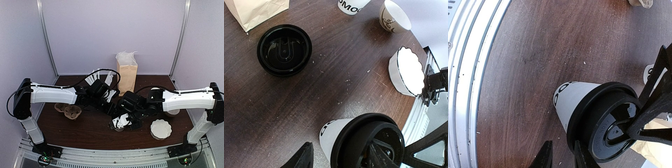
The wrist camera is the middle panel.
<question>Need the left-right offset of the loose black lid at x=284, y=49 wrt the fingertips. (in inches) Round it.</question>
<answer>4 inches left</answer>
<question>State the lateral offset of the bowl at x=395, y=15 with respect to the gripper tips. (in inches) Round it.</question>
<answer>7 inches right</answer>
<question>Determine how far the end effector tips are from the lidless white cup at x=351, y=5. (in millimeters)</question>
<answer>297 millimeters</answer>
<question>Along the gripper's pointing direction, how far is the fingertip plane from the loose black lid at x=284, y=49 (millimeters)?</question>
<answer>123 millimeters</answer>
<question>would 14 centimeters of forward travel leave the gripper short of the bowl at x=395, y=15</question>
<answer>yes</answer>
